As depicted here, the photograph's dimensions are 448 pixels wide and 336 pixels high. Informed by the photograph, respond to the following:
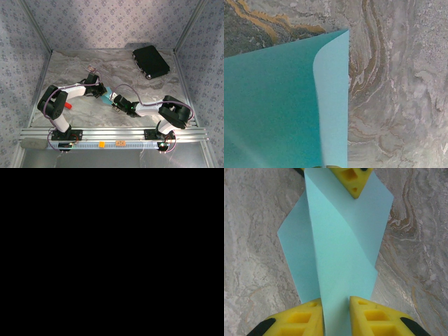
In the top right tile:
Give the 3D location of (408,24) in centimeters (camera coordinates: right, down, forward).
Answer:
(5.0, -4.1, 15.3)

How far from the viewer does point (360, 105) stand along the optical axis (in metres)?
0.147

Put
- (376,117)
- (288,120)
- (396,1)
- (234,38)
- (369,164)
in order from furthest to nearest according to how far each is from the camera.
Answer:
1. (369,164)
2. (376,117)
3. (396,1)
4. (288,120)
5. (234,38)

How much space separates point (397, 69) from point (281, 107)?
0.100 m

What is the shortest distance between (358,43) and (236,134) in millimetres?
79

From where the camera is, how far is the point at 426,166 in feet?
1.103

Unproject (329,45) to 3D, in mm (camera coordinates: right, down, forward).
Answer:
(-3, -19, 106)

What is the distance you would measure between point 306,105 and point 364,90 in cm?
5.0

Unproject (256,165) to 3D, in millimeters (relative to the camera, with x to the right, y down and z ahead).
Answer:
(-38, 39, 98)

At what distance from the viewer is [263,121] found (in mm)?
92

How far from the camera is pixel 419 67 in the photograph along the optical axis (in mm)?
189

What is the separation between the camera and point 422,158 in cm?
30.4

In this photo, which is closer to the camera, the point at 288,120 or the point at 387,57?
the point at 288,120

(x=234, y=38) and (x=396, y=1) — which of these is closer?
(x=234, y=38)

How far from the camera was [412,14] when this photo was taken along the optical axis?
5.97 inches

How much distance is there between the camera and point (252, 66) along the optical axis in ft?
0.267

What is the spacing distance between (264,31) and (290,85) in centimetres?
2.6

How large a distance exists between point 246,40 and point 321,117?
60 millimetres

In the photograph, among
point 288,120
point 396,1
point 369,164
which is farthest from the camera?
point 369,164

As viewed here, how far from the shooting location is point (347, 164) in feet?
0.537

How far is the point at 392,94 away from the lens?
173 millimetres

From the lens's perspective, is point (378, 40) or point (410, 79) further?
point (410, 79)
